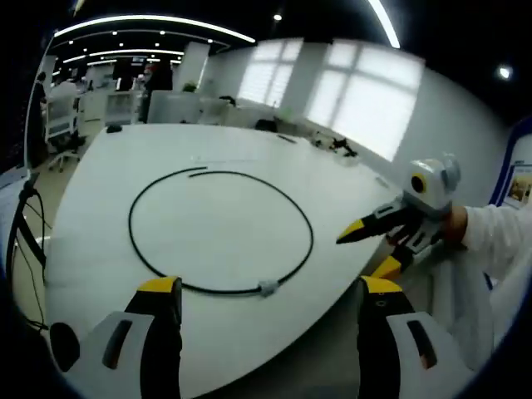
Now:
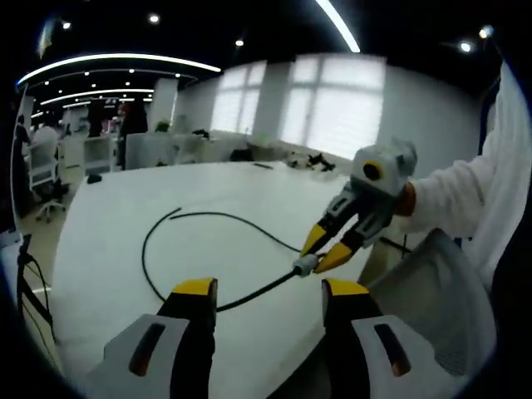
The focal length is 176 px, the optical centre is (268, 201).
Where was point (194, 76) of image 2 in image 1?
[226, 43]
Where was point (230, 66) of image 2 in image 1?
[265, 38]
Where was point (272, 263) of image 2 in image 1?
[284, 231]
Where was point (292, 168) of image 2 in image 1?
[315, 146]
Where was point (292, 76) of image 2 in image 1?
[327, 58]
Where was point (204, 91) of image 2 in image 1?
[235, 60]
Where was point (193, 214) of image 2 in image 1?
[211, 173]
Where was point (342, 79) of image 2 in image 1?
[378, 71]
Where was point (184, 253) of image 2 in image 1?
[197, 208]
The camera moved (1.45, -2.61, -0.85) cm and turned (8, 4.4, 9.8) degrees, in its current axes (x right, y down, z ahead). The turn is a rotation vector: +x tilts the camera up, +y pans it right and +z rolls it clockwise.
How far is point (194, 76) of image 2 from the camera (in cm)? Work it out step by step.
Match in image 1: (226, 43)
Lens distortion: too large to triangulate
Estimated depth ≈ 375.9 cm
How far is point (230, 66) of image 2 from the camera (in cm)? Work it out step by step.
Match in image 1: (265, 38)
Lens distortion: too large to triangulate
Estimated depth ≈ 323.2 cm
